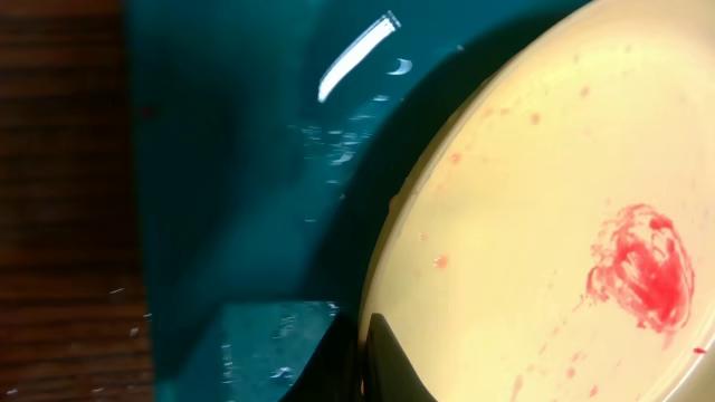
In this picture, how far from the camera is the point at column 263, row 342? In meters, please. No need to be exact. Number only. 0.11
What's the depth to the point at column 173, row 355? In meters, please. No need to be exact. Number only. 0.10
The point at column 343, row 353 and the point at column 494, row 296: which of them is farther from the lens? point at column 494, row 296
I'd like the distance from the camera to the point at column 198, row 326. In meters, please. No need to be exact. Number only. 0.10
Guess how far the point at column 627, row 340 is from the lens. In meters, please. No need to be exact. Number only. 0.14
